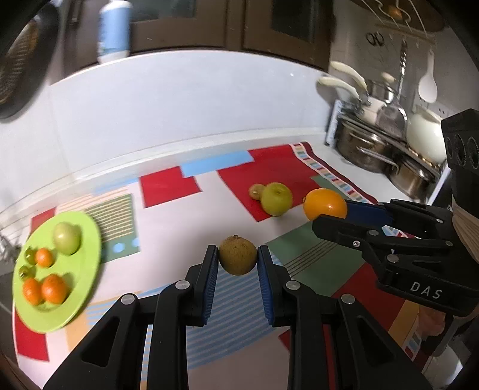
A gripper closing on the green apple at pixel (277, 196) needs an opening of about 4.7cm.
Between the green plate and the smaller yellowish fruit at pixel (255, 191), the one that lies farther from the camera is the smaller yellowish fruit.
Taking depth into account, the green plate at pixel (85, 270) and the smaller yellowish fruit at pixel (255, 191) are 28.5cm apart.
